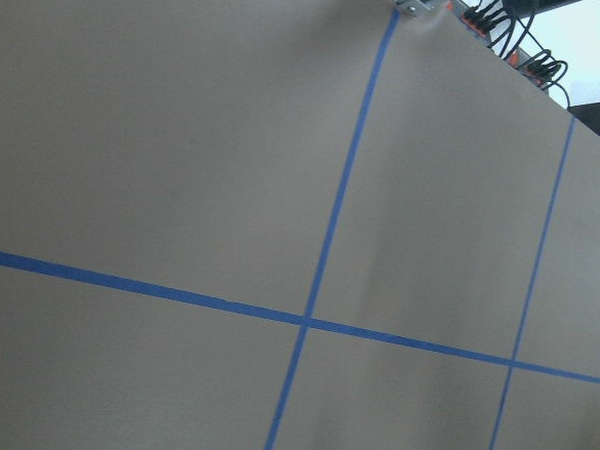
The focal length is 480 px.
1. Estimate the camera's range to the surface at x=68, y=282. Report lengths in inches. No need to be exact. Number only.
15
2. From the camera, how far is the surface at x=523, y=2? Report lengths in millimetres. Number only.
773
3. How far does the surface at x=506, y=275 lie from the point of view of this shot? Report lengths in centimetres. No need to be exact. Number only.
69
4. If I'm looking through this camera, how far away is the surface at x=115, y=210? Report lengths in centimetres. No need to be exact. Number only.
40
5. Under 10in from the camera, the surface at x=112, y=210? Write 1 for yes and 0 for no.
0
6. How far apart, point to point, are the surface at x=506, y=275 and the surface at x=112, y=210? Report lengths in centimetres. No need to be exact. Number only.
55
